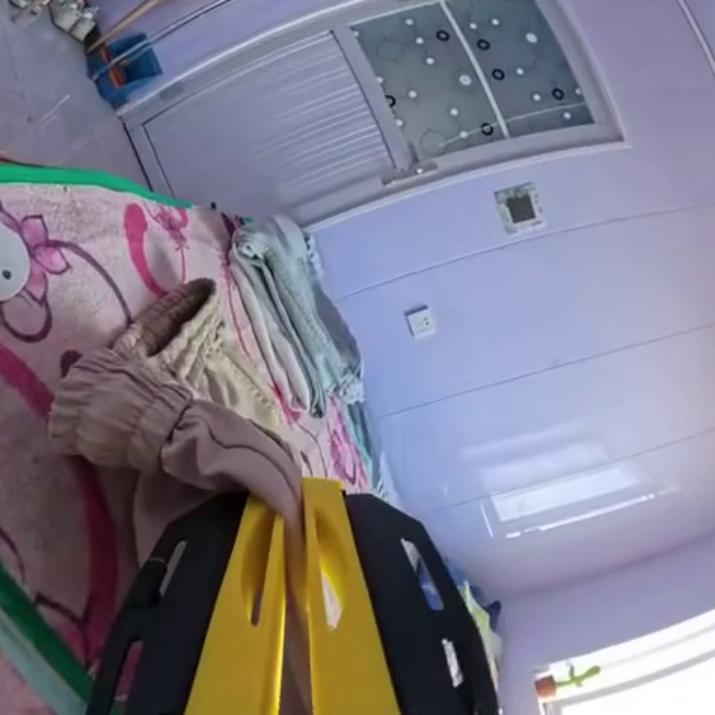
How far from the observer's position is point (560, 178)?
183.7cm

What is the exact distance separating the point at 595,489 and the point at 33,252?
101.59 inches

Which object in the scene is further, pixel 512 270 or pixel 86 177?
pixel 512 270

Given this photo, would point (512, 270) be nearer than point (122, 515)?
No

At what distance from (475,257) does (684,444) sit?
160.2cm

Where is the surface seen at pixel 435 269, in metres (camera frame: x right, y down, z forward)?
(0.355, -0.410, 1.962)

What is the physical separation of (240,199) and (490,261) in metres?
1.167

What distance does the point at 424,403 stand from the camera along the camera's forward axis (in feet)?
6.872

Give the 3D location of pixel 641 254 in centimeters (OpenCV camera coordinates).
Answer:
(138.7, -58.4, 187.3)

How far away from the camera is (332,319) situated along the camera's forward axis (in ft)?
3.125

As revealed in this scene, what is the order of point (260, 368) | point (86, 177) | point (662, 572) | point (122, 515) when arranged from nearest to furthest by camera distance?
point (122, 515) → point (86, 177) → point (260, 368) → point (662, 572)

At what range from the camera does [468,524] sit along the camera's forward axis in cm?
221.7

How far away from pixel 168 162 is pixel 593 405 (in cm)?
240.7

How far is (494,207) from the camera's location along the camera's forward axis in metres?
1.887

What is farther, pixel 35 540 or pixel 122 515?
pixel 122 515

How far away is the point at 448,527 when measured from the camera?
7.313 ft

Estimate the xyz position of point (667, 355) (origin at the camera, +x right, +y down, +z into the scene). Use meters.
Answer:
(1.628, -0.115, 1.958)

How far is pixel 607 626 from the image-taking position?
1.876m

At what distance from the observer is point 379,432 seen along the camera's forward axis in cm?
207.1

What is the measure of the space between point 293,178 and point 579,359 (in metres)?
1.588

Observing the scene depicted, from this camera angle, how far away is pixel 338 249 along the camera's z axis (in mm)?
1963

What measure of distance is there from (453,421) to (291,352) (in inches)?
58.22

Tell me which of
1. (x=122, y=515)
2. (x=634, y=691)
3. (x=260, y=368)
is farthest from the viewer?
(x=634, y=691)
